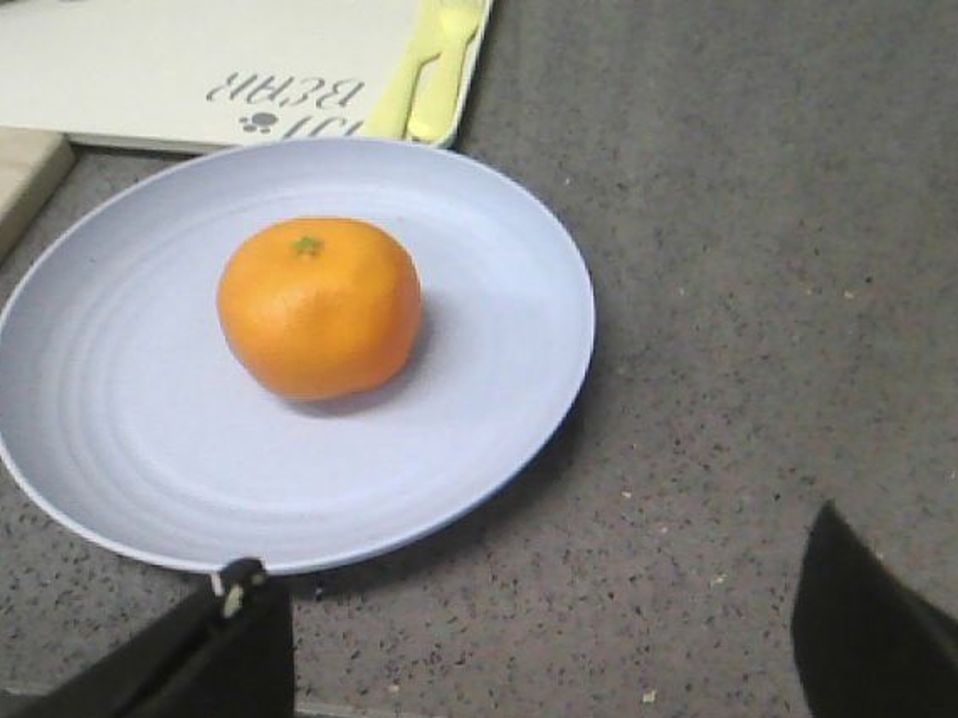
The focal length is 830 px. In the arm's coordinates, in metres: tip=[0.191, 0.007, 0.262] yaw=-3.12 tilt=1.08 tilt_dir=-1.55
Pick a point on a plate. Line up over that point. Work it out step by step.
Plate: pixel (131, 427)
Spot straight below the gripper: below the image
Error right in the image ≈ -0.157 m
Error up in the image ≈ 0.147 m
Image right, in the arm's axes = (cos(yaw), sin(yaw)) = (cos(-3.12), sin(-3.12)) = (-1.000, -0.022)
Image up, in the arm's axes = (-sin(yaw), cos(yaw)) = (0.022, -1.000)
Move = error right × image right + error up × image up = -0.157 × (-1.000, -0.022) + 0.147 × (0.022, -1.000) = (0.160, -0.144) m
Goal = tip + move = (0.191, 0.007) + (0.160, -0.144) = (0.351, -0.137) m
Length of the move = √(0.160² + (-0.144)²) = 0.215 m
Lined up to begin with (within 0.02 m)? 0.215 ≥ 0.02, so no
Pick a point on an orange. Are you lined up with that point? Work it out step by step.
Orange: pixel (318, 301)
Spot straight below the gripper: below the image
Error right in the image ≈ -0.078 m
Error up in the image ≈ 0.166 m
Image right, in the arm's axes = (cos(yaw), sin(yaw)) = (cos(-3.12), sin(-3.12)) = (-1.000, -0.022)
Image up, in the arm's axes = (-sin(yaw), cos(yaw)) = (0.022, -1.000)
Move = error right × image right + error up × image up = -0.078 × (-1.000, -0.022) + 0.166 × (0.022, -1.000) = (0.082, -0.164) m
Goal = tip + move = (0.191, 0.007) + (0.082, -0.164) = (0.273, -0.157) m
Length of the move = √(0.082² + (-0.164)²) = 0.183 m
Lined up (within 0.02 m)? 0.183 ≥ 0.02, so no
